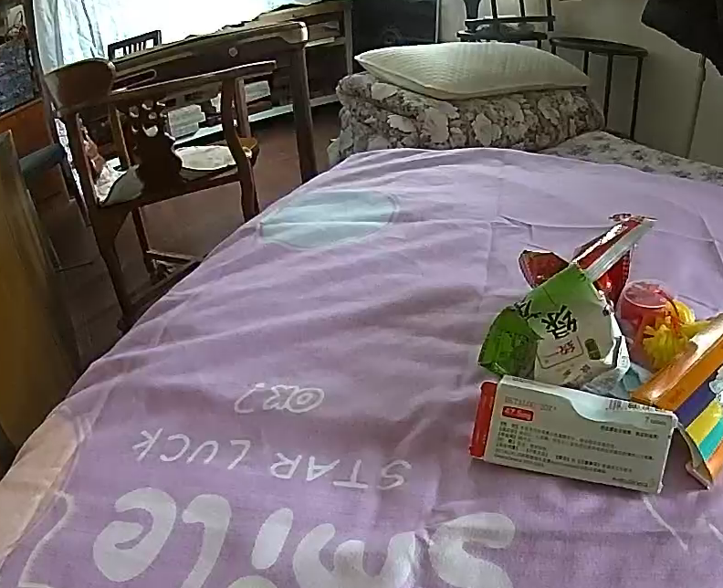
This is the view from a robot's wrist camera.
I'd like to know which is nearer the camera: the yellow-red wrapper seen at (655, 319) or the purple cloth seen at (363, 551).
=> purple cloth
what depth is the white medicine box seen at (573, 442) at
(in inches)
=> 11.0
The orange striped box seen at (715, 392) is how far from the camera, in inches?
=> 10.9
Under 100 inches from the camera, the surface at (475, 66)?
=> Yep
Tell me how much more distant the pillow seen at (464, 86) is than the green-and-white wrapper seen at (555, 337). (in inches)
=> 47.9
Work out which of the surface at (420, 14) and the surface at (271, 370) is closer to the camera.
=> surface at (271, 370)
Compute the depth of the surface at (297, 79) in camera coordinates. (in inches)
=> 82.3
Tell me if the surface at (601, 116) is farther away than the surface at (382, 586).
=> Yep
